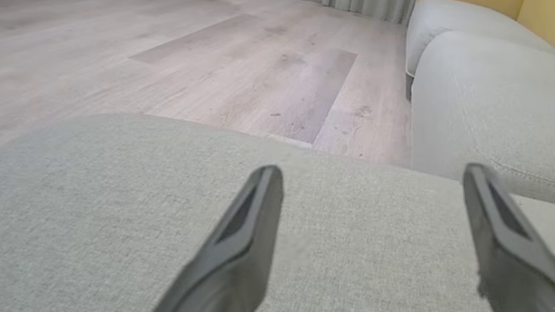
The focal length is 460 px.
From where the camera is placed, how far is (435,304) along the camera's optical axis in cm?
25.6

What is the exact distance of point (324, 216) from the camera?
1.074 ft

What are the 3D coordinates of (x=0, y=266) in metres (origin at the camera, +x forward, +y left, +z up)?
(0.264, 0.140, -0.057)

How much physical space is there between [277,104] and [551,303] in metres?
1.489

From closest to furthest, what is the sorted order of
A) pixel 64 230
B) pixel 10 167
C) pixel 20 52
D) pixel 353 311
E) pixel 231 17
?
pixel 353 311 → pixel 64 230 → pixel 10 167 → pixel 20 52 → pixel 231 17

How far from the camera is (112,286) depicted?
0.255 meters

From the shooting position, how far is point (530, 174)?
564mm

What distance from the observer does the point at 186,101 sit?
143.6 centimetres

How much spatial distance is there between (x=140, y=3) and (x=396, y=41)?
1483 mm

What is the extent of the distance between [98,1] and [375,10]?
202.8cm

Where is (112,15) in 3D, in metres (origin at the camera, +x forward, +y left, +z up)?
(2.156, 0.713, 0.620)

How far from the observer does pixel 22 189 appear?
1.088 ft

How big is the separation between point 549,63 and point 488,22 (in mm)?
807

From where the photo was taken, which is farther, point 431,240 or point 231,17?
point 231,17

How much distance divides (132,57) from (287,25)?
1156 mm

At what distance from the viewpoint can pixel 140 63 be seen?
65.62 inches

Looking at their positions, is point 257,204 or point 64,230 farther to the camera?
point 64,230

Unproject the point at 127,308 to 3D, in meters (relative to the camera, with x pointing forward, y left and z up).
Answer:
(0.242, 0.072, -0.074)

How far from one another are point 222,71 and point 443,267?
5.047 ft

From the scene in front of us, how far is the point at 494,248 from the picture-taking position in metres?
0.078

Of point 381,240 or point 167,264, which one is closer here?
point 167,264

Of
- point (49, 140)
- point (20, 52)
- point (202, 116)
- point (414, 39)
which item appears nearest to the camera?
point (49, 140)

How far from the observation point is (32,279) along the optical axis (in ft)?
0.838
